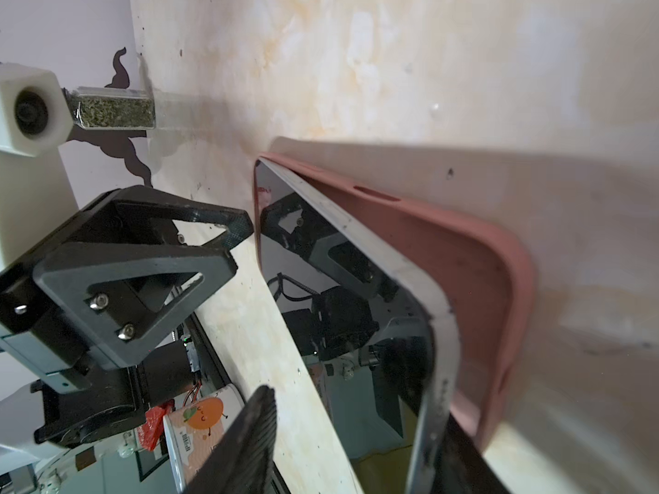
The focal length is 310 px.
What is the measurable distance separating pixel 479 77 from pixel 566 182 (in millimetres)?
33

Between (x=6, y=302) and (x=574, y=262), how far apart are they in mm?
212

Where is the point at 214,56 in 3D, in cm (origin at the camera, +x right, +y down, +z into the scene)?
(-8.3, -13.1, 21.9)

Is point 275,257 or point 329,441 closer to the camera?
point 275,257

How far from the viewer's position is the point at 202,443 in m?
0.285

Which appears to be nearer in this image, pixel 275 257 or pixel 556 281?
pixel 556 281

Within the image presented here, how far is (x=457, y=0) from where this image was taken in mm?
77

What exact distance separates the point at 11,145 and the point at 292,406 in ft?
0.661

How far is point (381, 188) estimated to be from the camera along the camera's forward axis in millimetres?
113

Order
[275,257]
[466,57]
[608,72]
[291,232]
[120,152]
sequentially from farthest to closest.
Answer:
[120,152]
[275,257]
[291,232]
[466,57]
[608,72]

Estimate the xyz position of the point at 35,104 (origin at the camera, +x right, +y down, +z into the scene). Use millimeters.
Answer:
(-134, -62, 142)

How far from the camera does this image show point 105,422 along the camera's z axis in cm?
33.7

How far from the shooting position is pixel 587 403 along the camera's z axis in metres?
0.075

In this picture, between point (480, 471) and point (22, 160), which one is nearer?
point (480, 471)

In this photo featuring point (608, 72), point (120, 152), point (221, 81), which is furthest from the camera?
point (120, 152)

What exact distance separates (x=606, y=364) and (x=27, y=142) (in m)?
0.220

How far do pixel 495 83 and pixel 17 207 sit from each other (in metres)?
0.205

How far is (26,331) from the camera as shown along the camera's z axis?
0.485 feet

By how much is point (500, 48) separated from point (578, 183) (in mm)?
36

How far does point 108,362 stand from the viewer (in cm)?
17.5

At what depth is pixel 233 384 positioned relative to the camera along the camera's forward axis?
33.7cm

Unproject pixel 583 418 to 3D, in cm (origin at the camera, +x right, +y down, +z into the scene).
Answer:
(6.2, 3.9, 7.7)

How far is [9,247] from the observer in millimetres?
150
